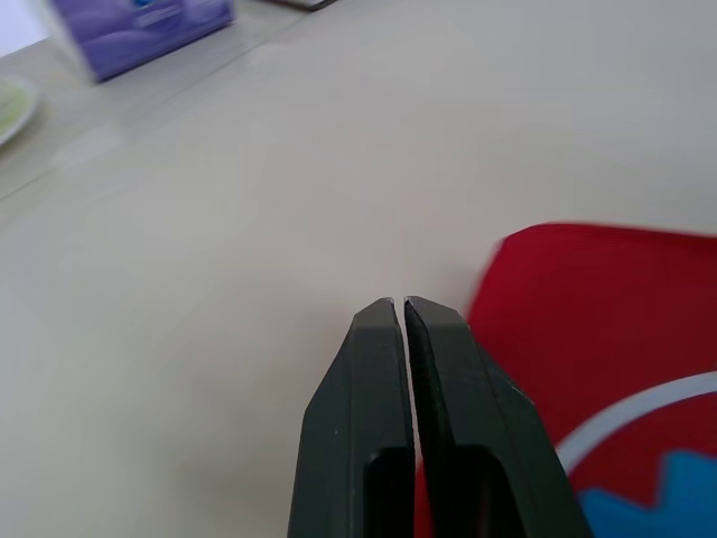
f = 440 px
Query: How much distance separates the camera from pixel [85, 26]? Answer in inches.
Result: 11.1 in
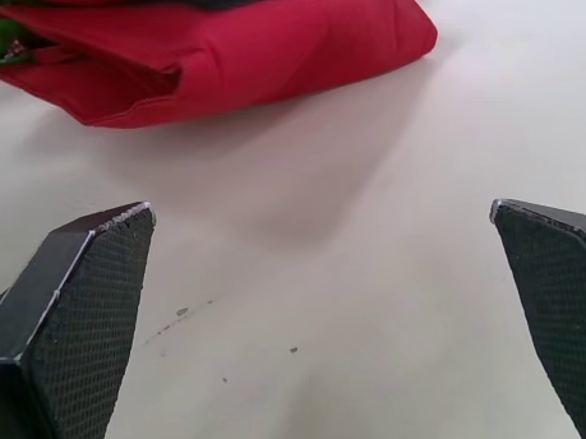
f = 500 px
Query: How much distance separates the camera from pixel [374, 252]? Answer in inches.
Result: 6.3 in
